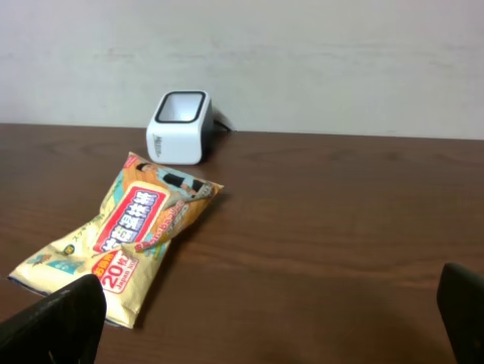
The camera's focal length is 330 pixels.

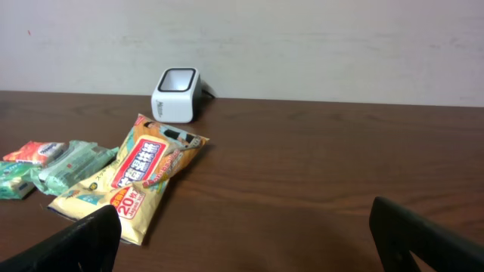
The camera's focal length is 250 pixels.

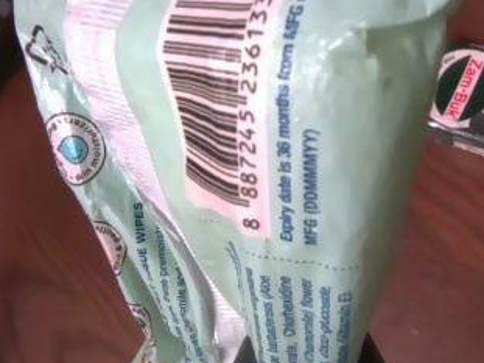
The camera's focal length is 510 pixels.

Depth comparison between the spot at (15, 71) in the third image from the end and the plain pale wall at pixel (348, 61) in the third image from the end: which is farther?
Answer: The spot at (15, 71) in the third image from the end.
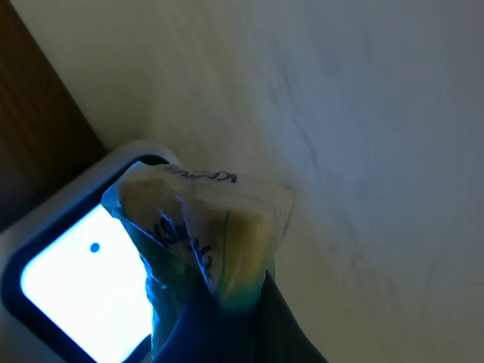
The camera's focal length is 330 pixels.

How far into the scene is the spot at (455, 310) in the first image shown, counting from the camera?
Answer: 8.4 cm.
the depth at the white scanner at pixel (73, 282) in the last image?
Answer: 13.0 cm.
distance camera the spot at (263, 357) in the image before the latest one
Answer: 7.3 cm.
